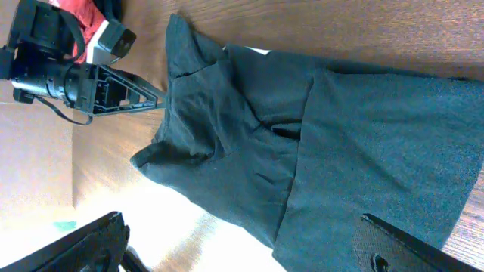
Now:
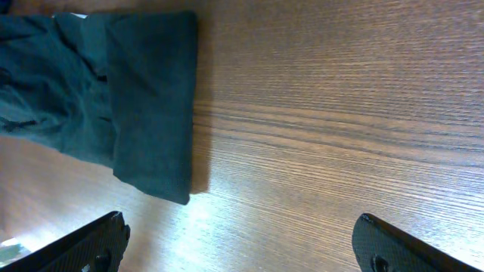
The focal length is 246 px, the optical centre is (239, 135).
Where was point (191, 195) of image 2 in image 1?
hidden
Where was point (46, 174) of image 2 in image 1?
[118, 166]
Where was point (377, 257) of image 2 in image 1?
on the gripper
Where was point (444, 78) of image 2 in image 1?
out of view
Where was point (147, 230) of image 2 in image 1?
[201, 238]
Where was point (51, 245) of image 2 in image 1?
on the gripper
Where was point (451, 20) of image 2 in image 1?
out of view
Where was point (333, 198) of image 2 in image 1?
hidden
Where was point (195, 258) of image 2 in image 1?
out of view
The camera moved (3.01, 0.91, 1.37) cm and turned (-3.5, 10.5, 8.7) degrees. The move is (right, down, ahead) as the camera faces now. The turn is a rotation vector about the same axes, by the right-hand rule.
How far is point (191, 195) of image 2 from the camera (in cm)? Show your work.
Match in image 1: hidden, so can't triangulate
Depth ~ 29.7 cm
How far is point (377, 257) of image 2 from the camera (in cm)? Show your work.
Match in image 1: it moves with the camera, so can't triangulate
Depth ~ 8.0 cm
